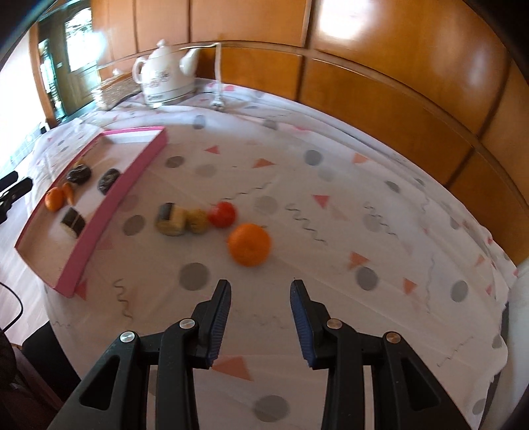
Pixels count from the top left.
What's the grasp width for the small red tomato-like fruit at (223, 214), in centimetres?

3.0

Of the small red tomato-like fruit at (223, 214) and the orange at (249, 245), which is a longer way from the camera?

small red tomato-like fruit

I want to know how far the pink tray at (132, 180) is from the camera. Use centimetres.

24.1

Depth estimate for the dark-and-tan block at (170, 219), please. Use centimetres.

19.0

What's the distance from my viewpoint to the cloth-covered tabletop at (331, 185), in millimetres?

281

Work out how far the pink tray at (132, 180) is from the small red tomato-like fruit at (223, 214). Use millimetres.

154

